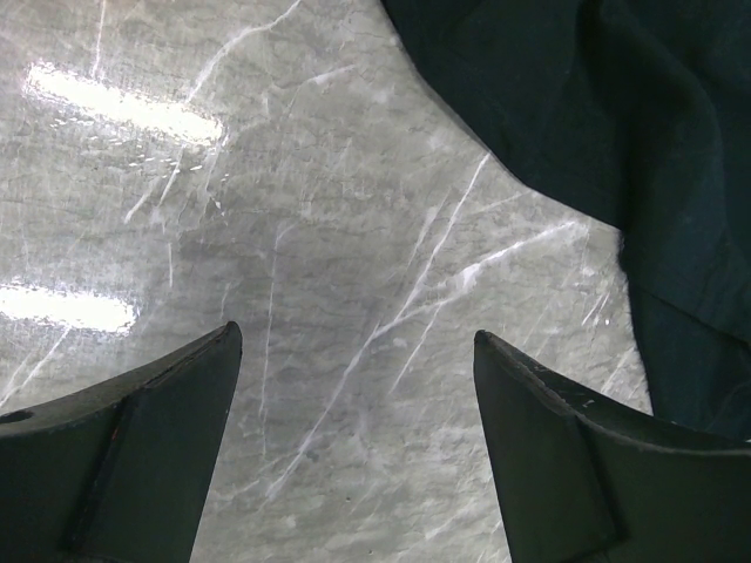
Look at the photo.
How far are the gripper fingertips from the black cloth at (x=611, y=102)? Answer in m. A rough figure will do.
roughly 0.24 metres
